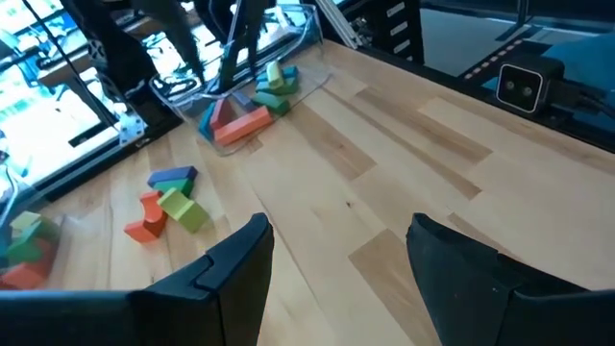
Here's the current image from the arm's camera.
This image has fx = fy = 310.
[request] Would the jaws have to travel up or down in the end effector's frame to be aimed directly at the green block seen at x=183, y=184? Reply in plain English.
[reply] To aim directly at the green block seen at x=183, y=184, the end effector must shift, in its own frame, down.
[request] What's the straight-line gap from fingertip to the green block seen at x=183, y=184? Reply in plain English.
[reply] The distance from the fingertips to the green block seen at x=183, y=184 is 36.2 cm.
